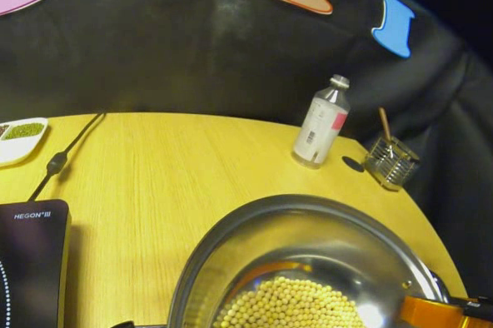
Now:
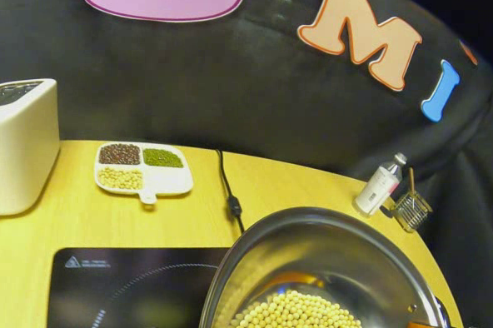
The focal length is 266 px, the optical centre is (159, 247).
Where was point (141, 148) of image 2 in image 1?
[11, 126]
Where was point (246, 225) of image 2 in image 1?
[75, 184]
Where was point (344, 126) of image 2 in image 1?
[265, 62]
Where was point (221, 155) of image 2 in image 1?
[101, 116]
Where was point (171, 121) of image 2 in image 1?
[45, 95]
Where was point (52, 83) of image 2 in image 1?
out of view
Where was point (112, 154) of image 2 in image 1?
out of view
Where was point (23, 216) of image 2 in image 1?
out of view
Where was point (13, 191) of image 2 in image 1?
out of view
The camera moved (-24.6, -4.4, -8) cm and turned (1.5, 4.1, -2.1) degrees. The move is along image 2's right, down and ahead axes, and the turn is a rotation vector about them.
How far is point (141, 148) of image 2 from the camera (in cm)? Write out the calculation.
Match in image 1: (11, 126)
Lens distortion: too large to triangulate
Depth ~ 43.9 cm
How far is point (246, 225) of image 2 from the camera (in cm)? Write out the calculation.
Match in image 1: (75, 184)
Lens distortion: too large to triangulate
Depth ~ 37.4 cm
